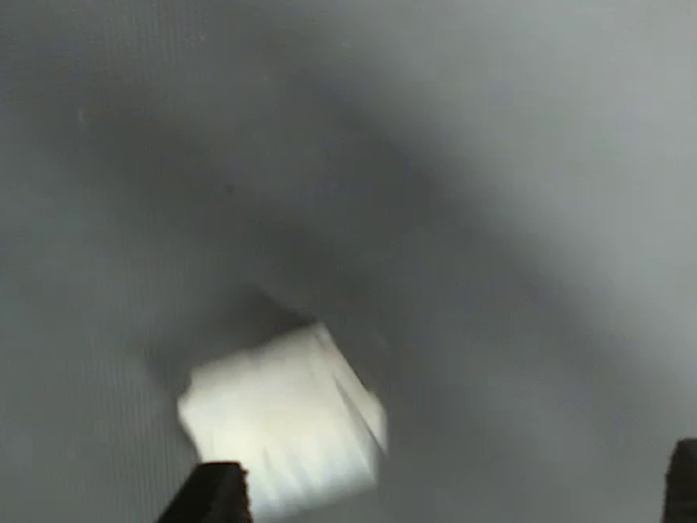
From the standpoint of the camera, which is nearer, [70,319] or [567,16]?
[567,16]

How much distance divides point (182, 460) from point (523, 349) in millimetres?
64

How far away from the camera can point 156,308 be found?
16.3 cm

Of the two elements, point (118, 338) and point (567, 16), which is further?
point (118, 338)

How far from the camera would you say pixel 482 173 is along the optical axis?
0.150 meters

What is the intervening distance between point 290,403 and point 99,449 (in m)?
0.039

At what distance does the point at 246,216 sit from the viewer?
155 millimetres

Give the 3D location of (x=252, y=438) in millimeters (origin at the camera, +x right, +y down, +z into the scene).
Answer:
(-16, 29, 161)

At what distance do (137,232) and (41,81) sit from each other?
27mm

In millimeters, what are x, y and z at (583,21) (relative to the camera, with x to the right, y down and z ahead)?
(35, -35, 140)

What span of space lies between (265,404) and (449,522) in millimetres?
45

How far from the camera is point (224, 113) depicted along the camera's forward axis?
0.149 metres

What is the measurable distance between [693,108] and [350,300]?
6.2cm

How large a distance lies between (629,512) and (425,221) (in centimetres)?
6.9

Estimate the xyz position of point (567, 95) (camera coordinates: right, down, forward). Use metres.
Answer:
(0.033, -0.025, 0.144)

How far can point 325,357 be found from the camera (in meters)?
0.157

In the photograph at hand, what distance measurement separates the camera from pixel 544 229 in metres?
0.153

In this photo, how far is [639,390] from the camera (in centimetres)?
16.4

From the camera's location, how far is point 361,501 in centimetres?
17.6

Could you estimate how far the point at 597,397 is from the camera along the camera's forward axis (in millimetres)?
165

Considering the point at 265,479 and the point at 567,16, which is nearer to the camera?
the point at 567,16
